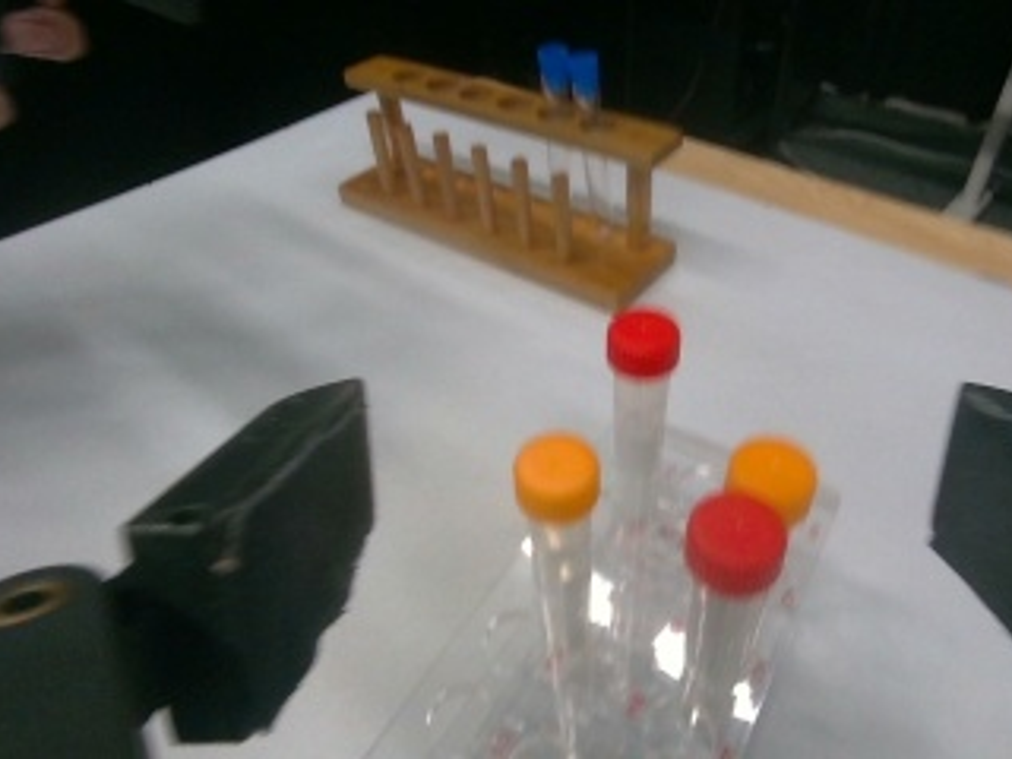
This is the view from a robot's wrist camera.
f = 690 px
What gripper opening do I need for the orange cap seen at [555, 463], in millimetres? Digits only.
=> 19
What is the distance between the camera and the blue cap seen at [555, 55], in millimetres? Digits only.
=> 368
